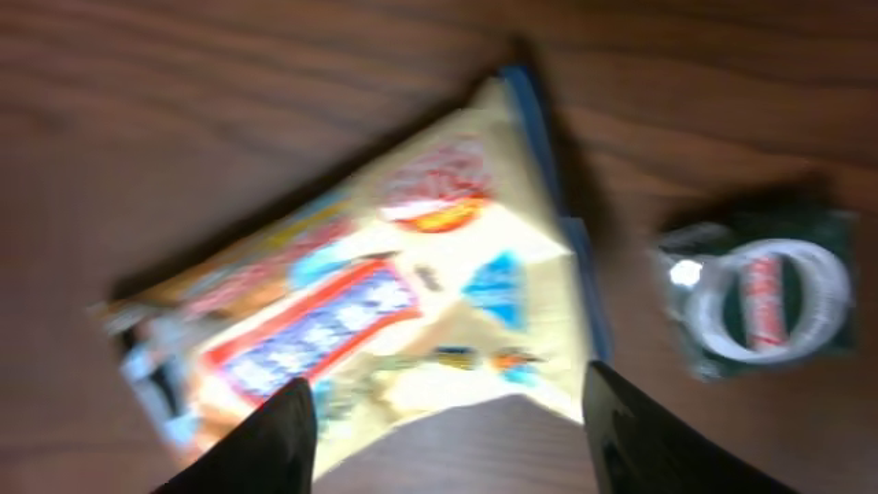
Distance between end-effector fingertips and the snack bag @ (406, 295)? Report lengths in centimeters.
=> 7.7 centimeters from the fingertips.
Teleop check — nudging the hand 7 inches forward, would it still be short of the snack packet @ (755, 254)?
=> no
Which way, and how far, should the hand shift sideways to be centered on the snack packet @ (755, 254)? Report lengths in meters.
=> 0.122 meters right, more or less.
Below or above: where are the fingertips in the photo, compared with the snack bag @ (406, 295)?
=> In the photo, the fingertips are below the snack bag @ (406, 295).
